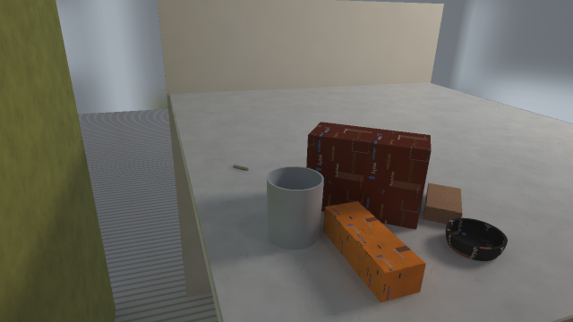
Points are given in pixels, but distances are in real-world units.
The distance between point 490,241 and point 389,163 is 181 mm.
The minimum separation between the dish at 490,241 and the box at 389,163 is 39 mm.
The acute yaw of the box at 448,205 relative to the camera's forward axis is 21°.
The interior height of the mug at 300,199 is 89 mm.
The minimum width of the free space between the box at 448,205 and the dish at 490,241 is 12 mm.
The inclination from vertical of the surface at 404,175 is 0°.
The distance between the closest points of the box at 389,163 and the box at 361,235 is 21 mm.
